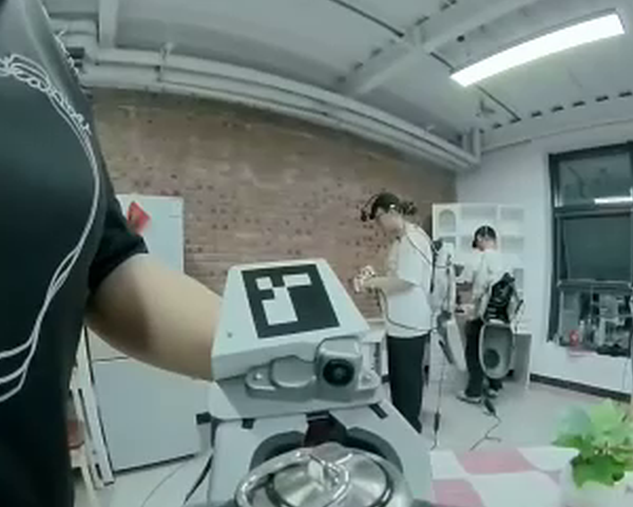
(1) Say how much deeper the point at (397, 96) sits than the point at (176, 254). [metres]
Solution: 1.4 metres
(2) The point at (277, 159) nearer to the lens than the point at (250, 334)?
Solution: no
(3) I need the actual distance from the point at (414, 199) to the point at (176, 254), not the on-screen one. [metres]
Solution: 2.7 metres
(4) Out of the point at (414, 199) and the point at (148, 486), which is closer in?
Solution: the point at (148, 486)
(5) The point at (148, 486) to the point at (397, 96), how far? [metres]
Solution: 3.6 metres
